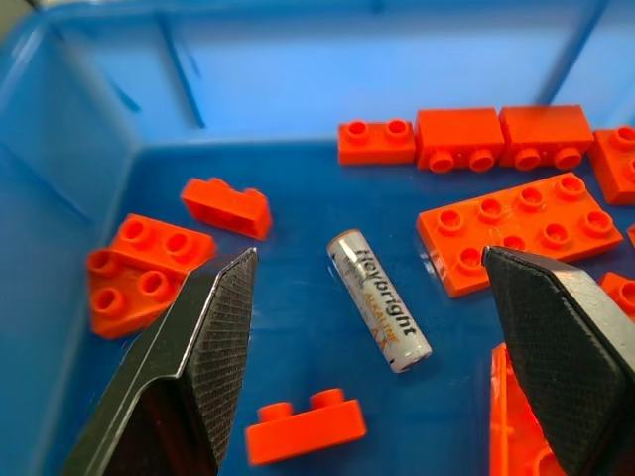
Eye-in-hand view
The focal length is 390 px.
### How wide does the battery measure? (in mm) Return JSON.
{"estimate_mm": 14}

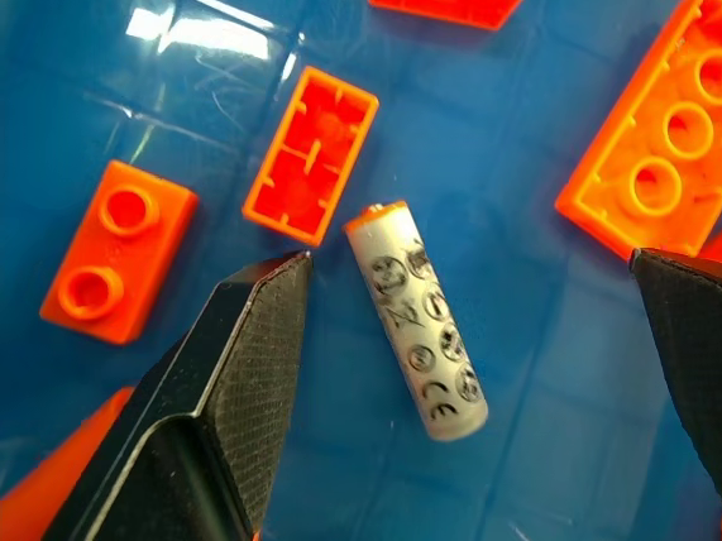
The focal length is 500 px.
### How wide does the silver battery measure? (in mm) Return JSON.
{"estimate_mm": 14}

